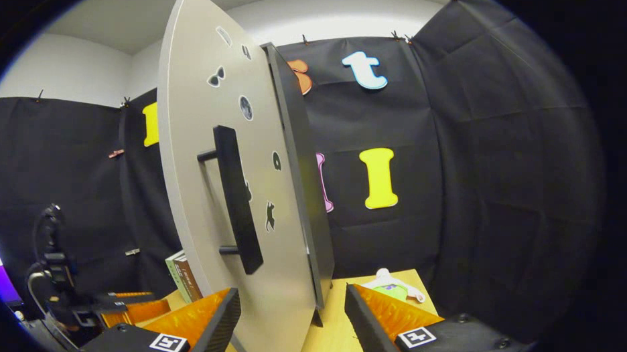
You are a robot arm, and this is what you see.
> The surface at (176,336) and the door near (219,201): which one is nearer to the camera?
surface at (176,336)
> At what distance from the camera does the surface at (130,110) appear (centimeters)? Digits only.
99.1
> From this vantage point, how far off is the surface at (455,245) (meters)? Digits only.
0.863
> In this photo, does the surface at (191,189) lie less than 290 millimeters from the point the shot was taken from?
yes
